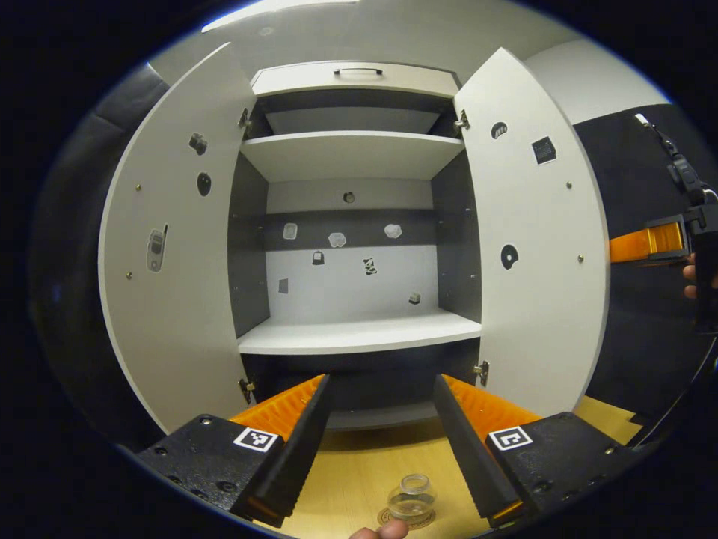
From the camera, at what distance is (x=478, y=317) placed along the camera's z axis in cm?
43.4

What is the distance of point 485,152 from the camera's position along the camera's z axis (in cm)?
33.5

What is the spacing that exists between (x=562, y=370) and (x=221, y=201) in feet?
1.859

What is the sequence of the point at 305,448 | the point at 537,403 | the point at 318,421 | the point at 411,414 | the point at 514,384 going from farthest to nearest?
1. the point at 411,414
2. the point at 514,384
3. the point at 537,403
4. the point at 318,421
5. the point at 305,448

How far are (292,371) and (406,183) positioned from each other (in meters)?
0.708

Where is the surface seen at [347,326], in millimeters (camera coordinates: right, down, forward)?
(-27, 142, 509)

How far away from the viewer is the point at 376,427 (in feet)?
1.233

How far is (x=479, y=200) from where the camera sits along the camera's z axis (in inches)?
15.08

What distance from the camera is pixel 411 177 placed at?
0.648 m

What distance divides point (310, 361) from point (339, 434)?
251mm

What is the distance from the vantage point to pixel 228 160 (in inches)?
13.23

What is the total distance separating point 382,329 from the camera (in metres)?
0.468

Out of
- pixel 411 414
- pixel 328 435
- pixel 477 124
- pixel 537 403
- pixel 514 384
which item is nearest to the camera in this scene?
pixel 537 403

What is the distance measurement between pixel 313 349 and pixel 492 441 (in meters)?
0.349

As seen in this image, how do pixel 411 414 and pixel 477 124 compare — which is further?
pixel 411 414

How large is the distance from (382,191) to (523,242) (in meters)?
0.464

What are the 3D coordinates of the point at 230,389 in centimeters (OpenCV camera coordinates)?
(-21.1, 21.3, 29.6)

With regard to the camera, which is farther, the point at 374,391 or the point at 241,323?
the point at 374,391

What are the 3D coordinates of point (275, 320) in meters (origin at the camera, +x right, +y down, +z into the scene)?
(-0.217, 0.148, 0.579)

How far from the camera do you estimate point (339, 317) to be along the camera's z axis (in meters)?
0.606

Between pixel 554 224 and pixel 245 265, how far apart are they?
0.562 m

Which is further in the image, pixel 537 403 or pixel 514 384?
pixel 514 384

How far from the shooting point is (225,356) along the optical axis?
31.3 cm
